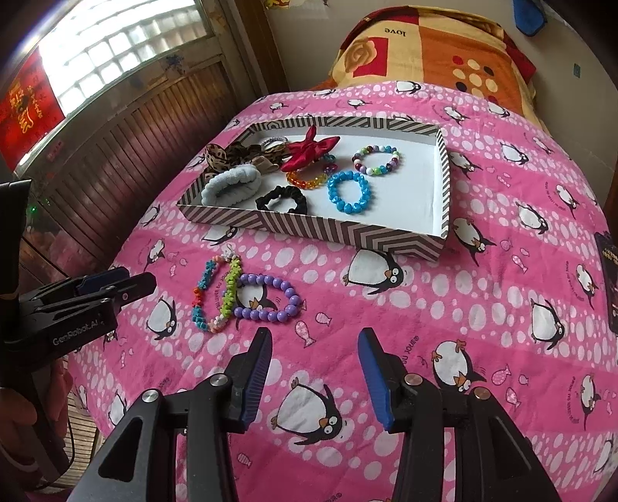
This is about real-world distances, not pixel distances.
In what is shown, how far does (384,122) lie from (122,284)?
1.249ft

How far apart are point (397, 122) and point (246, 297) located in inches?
12.63

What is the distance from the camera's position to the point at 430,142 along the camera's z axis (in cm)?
28.9

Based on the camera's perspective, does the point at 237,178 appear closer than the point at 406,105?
Yes

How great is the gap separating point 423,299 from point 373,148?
0.754 ft

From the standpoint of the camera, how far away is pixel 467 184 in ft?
0.799

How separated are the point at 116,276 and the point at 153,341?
9.0cm

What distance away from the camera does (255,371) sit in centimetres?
8.7

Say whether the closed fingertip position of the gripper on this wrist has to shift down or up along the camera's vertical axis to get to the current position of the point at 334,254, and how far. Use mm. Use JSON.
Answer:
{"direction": "up", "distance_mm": 55}

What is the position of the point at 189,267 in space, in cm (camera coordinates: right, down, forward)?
(-14.8, -0.8, 26.4)

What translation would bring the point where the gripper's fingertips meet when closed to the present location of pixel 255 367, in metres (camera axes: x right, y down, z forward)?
(-0.023, 0.001, -0.041)

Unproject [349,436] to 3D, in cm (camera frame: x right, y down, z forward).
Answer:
(2.8, 11.9, 14.4)

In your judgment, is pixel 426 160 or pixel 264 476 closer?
pixel 264 476

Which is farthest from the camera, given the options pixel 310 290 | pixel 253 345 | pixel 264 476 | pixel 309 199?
pixel 309 199

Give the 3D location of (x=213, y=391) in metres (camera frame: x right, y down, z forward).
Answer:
(-0.033, 0.040, 0.069)

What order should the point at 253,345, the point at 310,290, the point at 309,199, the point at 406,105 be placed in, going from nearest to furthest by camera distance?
the point at 253,345, the point at 310,290, the point at 309,199, the point at 406,105

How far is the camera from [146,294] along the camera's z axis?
0.157m

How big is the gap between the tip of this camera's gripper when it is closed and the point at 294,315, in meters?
0.075

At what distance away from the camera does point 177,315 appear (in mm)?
231

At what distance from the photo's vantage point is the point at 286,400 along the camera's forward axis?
0.168m

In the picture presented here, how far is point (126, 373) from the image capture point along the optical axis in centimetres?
20.4

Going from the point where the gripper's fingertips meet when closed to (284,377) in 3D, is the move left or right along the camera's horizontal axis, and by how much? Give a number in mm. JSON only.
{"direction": "left", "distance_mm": 23}

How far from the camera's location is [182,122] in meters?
0.472

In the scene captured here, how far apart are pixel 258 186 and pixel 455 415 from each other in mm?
312

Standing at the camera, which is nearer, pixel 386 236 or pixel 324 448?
pixel 324 448

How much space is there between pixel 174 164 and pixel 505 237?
702mm

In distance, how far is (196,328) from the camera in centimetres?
21.8
